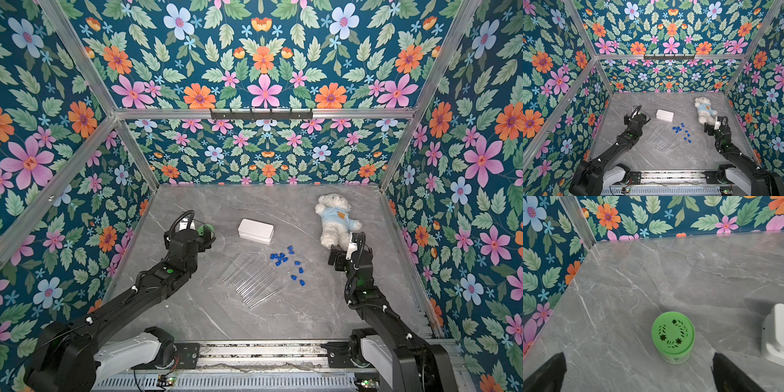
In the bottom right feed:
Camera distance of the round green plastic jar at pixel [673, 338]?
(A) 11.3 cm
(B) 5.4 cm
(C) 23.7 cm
C
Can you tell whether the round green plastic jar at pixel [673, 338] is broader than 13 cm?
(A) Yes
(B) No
B
